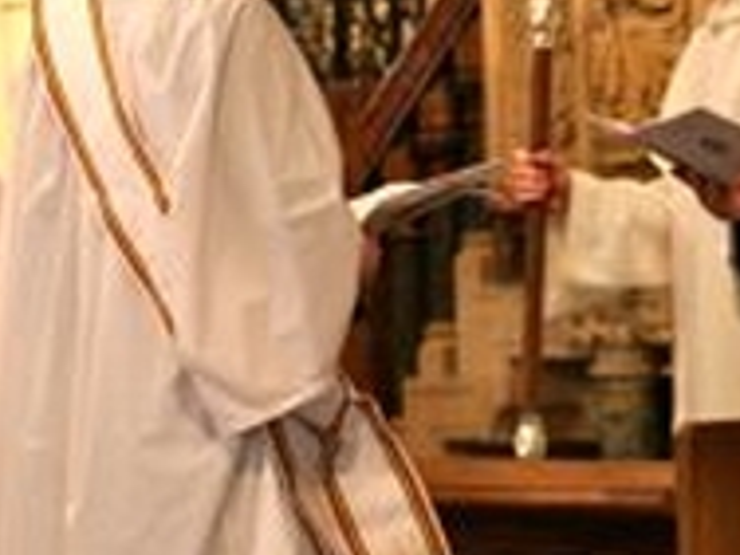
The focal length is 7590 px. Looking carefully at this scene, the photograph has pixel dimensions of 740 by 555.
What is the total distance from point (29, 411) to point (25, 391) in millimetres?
27

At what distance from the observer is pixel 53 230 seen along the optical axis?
9530 millimetres

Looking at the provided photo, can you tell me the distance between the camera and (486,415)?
17761 mm

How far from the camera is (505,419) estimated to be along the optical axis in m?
17.6

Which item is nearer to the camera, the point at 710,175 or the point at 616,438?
the point at 710,175

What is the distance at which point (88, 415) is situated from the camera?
30.9 feet

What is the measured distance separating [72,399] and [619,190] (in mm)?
1842

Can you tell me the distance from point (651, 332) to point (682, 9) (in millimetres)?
820

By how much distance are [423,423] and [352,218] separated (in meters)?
8.52

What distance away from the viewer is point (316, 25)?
82.2ft

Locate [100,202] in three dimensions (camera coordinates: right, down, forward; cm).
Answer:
(-33, -9, 942)

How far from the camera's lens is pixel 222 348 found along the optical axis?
30.4ft

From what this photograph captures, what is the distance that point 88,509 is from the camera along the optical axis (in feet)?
30.9

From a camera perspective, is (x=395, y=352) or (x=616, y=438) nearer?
(x=616, y=438)

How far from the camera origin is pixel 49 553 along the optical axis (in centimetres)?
949

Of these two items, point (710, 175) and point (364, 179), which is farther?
point (364, 179)

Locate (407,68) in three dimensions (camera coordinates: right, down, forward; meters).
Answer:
(0.09, -0.51, 18.61)

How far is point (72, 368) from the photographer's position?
31.1 feet

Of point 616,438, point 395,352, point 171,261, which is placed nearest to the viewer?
point 171,261

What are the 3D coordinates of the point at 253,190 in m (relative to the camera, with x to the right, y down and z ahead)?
(-0.14, -0.11, 9.36)

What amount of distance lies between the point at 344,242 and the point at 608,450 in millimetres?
7223

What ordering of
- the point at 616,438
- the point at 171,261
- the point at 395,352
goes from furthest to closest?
the point at 395,352 > the point at 616,438 > the point at 171,261

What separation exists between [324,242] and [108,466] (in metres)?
0.39
